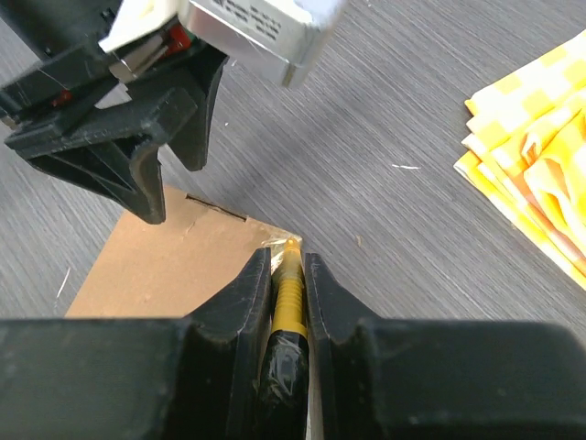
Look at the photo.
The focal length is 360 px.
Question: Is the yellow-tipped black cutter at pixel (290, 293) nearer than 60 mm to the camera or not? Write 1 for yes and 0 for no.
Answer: 0

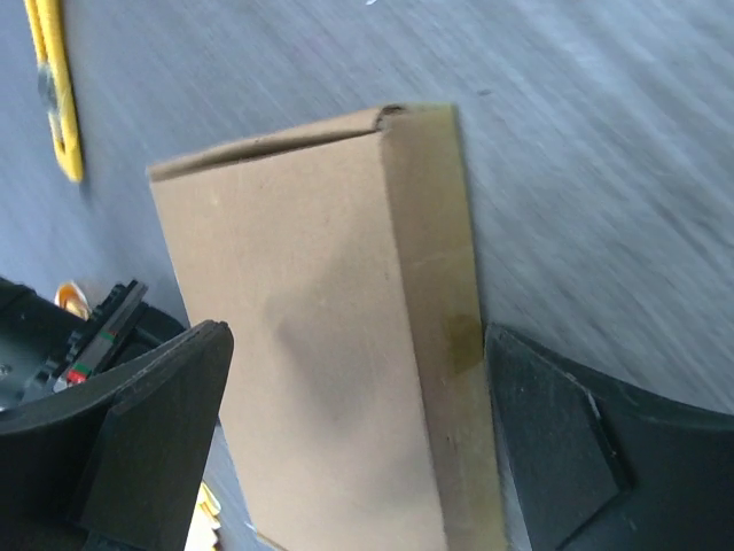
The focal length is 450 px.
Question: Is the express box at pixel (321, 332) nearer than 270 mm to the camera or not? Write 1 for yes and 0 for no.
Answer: 1

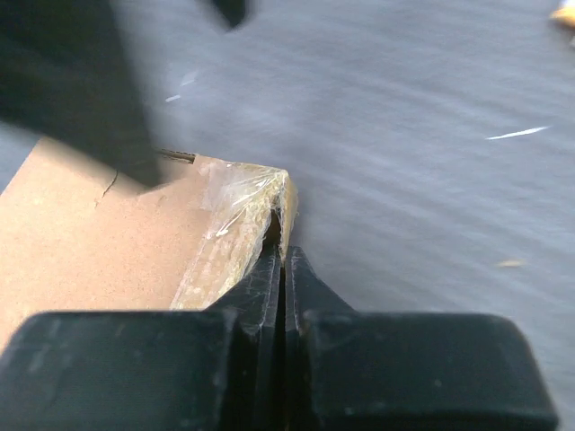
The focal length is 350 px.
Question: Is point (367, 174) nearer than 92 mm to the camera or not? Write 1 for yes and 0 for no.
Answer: 0

